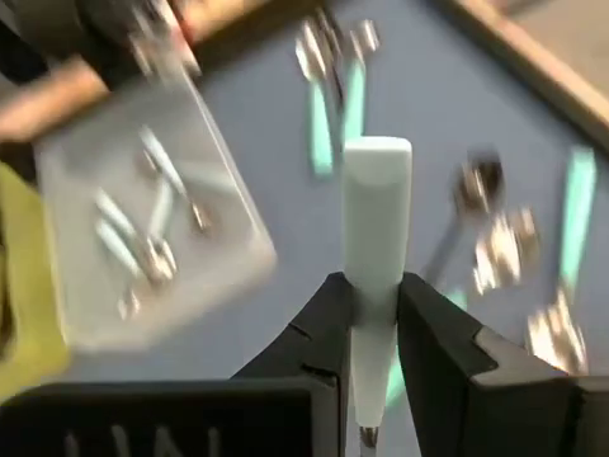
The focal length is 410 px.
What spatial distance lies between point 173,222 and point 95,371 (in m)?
0.161

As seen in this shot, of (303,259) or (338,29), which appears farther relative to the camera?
(338,29)

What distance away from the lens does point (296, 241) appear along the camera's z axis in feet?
1.303

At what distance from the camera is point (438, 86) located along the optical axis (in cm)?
41.9

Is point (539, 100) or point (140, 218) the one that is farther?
point (140, 218)

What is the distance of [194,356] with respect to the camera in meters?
0.381

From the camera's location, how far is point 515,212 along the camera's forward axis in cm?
33.6

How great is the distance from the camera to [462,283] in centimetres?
32.7

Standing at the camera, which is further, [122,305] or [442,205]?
[122,305]

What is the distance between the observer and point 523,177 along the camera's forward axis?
1.137 feet

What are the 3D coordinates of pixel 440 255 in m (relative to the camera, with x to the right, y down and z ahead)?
(0.117, 0.023, 0.343)

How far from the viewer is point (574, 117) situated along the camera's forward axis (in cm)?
34.9

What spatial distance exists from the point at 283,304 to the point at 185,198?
0.175 metres

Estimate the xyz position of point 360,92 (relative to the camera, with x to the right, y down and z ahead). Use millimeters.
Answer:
(61, -146, 437)

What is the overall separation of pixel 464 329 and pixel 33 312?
435mm

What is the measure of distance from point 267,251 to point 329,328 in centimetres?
33.0

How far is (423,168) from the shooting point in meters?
0.384

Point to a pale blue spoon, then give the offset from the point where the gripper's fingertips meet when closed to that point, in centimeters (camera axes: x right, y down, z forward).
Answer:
[376, 240], offset (-0.5, -1.6, -2.0)
